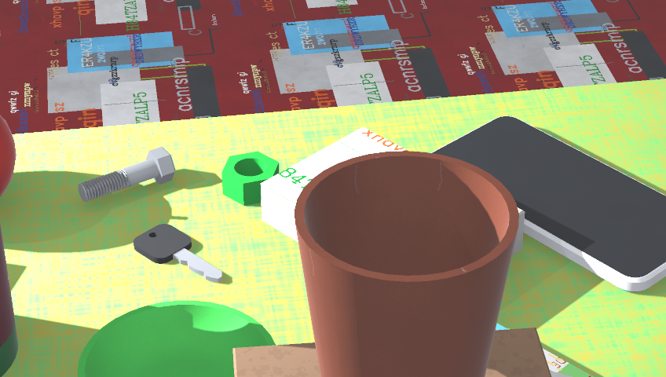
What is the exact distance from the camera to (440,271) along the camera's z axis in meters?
0.54

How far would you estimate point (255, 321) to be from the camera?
2.241 ft

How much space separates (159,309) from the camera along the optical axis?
69.2 cm

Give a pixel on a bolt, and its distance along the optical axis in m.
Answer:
(131, 175), 0.790 m

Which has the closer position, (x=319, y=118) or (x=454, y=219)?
(x=454, y=219)

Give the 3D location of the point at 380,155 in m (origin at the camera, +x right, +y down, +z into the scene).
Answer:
(0.016, -0.011, 0.522)

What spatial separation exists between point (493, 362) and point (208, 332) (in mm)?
162

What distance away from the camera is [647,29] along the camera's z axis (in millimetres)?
2800

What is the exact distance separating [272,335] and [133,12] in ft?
7.27

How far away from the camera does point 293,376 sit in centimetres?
56.9

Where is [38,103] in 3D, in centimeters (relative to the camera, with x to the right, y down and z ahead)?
(-48.3, -14.0, 260.4)

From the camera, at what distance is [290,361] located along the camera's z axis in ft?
1.89

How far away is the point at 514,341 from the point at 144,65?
2170 millimetres

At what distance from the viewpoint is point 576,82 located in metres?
2.65

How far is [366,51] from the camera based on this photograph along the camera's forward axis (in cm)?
274.0

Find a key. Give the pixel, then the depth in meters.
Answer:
[172,247], 0.753 meters

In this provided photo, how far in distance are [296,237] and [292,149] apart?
3.21 inches

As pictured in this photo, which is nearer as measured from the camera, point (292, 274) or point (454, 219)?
point (454, 219)

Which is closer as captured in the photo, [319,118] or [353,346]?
[353,346]
